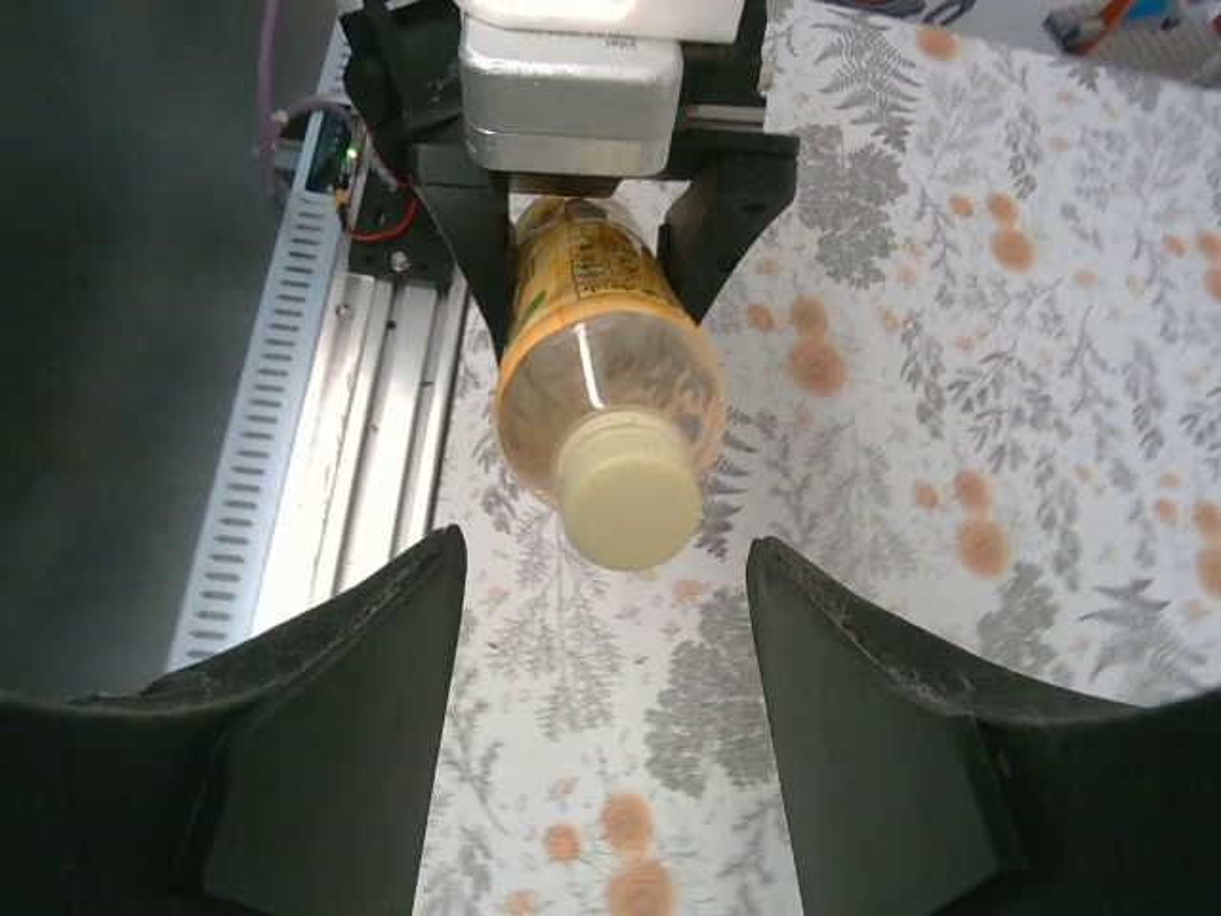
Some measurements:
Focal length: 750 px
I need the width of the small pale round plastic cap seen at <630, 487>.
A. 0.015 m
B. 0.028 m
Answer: B
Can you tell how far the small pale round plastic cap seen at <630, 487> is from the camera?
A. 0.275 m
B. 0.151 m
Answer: B
